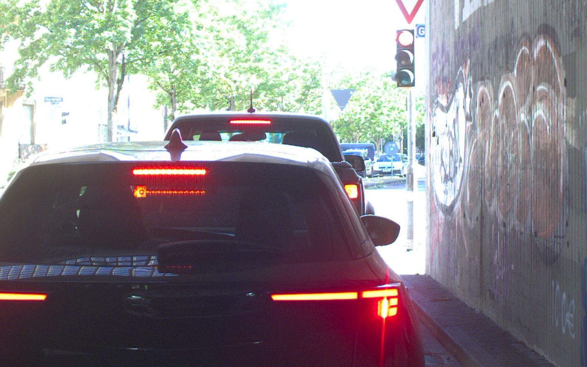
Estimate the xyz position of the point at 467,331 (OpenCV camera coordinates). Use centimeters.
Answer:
(139, 117, 1109)

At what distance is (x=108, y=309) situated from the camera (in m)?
4.33

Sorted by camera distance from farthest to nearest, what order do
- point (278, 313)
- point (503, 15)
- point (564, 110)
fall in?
point (503, 15)
point (564, 110)
point (278, 313)

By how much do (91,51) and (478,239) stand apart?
47438 mm

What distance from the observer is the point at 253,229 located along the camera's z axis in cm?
458

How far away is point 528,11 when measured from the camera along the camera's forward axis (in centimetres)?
1023

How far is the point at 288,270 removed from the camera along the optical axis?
15.1ft

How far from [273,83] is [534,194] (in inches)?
2699

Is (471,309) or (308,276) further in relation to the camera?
(471,309)

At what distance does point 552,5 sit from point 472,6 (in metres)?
3.75

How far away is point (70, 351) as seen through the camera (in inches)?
175

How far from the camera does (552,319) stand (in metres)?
9.44

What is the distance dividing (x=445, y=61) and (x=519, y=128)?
4677mm

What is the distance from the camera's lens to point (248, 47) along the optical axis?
68.8 metres

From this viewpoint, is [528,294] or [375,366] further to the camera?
[528,294]

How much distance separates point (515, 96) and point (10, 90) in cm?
5308

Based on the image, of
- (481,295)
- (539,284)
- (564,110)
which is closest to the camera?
(564,110)

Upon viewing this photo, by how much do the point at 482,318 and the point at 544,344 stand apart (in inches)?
83.3

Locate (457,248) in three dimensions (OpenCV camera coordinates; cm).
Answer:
(168, 67, 1424)

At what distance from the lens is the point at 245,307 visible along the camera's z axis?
4.28 m

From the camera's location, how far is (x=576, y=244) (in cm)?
862

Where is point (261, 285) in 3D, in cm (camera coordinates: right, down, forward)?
(-10, 32, 446)

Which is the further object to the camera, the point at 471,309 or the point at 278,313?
the point at 471,309
